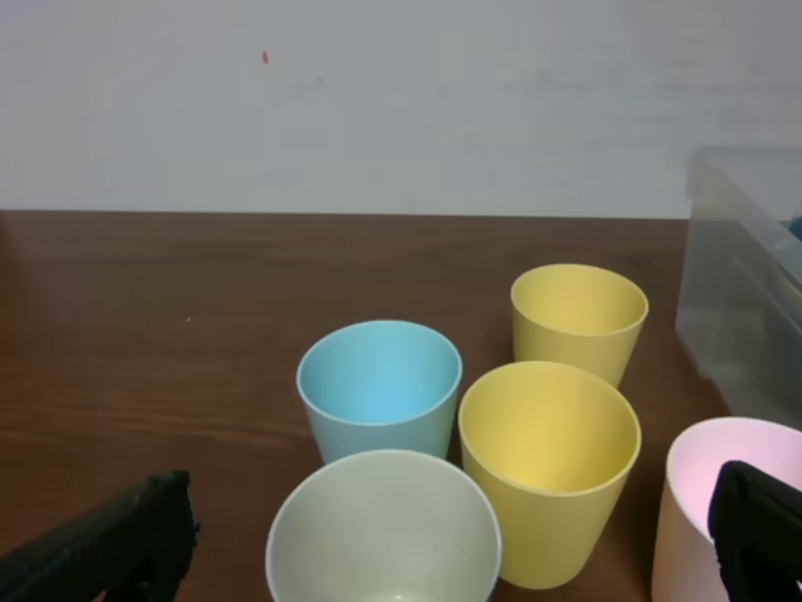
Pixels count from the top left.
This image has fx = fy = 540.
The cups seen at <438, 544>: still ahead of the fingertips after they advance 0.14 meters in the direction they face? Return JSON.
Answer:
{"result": false}
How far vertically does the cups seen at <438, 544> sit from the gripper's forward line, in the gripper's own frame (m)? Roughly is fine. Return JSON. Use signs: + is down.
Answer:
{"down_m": 0.11}
